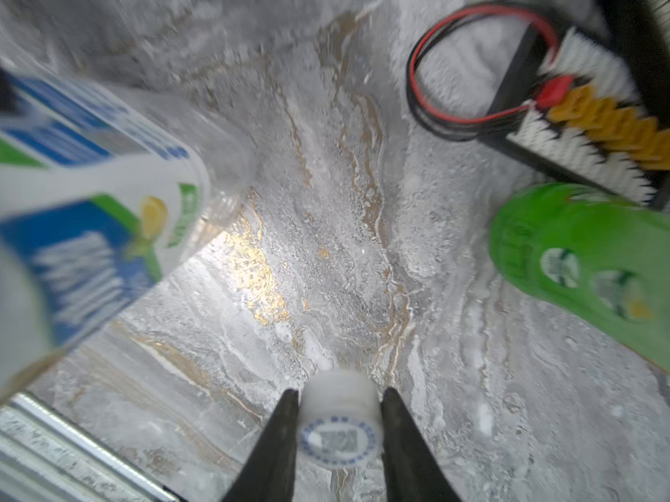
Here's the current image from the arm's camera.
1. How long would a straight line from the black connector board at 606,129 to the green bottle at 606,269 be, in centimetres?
~9.7 cm
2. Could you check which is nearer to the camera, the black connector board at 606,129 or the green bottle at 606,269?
The green bottle
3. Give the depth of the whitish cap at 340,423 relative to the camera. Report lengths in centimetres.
~7.9 cm
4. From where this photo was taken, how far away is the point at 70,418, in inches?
~9.1 in
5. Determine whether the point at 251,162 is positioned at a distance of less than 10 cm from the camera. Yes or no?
No
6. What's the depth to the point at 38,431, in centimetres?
~23.3 cm
